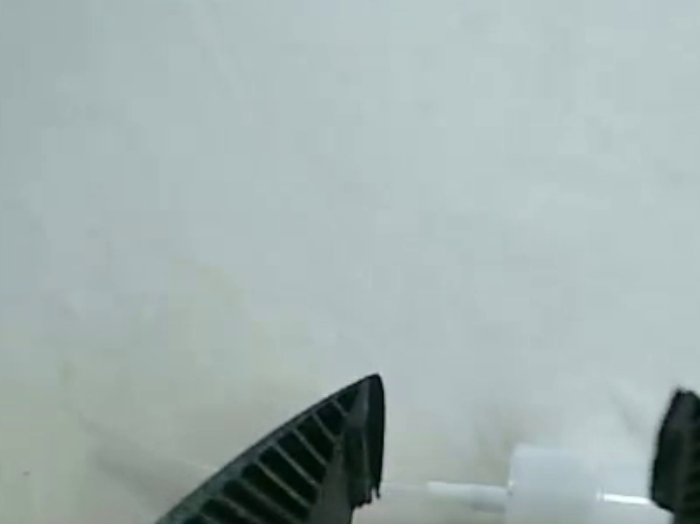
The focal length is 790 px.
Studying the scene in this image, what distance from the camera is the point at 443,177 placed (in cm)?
18.9

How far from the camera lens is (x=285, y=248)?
198 mm

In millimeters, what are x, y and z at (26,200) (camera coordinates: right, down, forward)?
(-90, -17, 231)

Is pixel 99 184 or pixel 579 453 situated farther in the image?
pixel 99 184

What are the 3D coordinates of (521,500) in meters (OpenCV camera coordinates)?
(0.037, 0.052, 0.166)

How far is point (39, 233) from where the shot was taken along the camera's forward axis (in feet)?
0.74

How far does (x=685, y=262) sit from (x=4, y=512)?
0.18 metres

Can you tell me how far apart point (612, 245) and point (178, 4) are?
0.14 meters

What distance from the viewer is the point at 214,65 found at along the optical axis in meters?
0.22

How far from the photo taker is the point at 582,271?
0.17 m

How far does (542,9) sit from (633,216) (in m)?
0.06

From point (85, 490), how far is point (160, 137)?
9.4 cm

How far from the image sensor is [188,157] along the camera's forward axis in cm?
21.5

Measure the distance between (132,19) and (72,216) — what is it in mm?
59

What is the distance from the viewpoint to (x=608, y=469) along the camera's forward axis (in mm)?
160

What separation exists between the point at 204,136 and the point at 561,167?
95 millimetres

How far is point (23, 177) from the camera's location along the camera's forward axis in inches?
9.19

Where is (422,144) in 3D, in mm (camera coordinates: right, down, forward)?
(18, -28, 193)

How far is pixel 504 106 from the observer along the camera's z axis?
0.19 m
